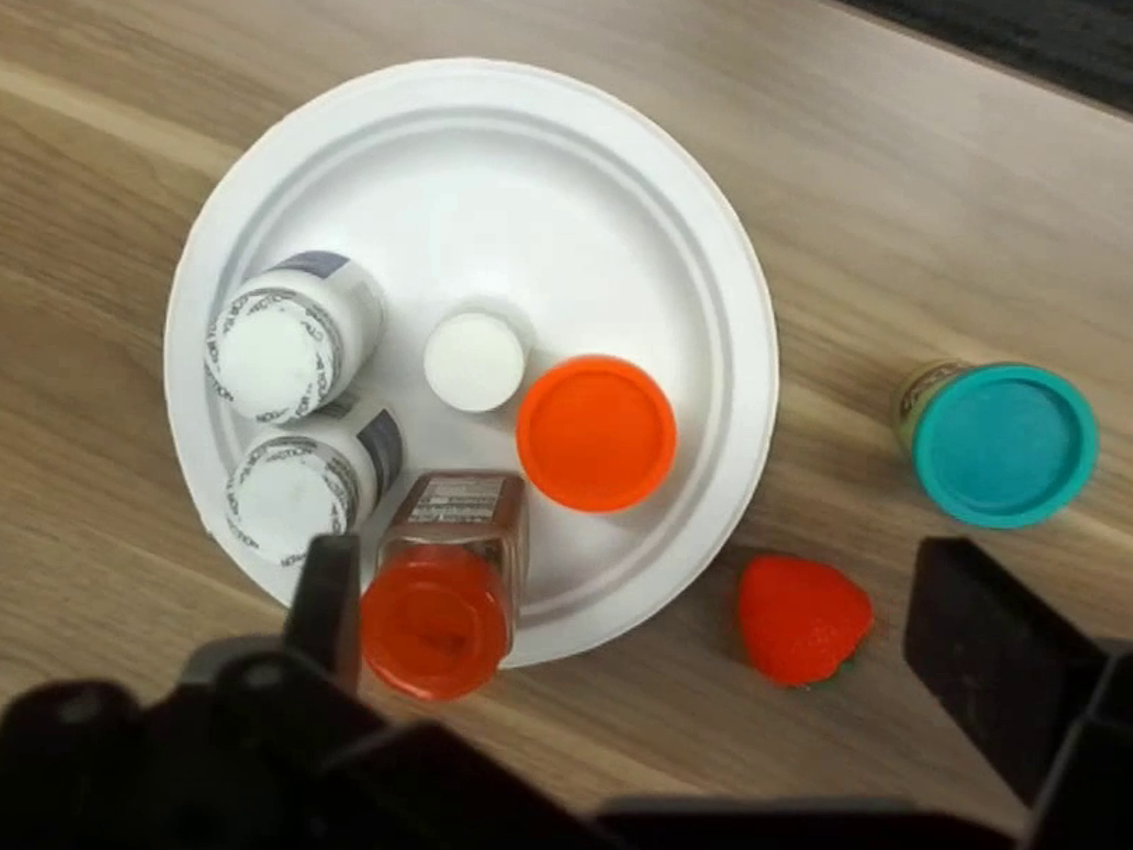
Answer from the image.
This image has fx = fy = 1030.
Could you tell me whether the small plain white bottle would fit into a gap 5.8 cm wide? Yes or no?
yes
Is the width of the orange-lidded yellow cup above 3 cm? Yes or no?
yes
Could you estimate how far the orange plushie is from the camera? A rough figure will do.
about 35 cm
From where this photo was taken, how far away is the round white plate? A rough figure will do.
about 36 cm
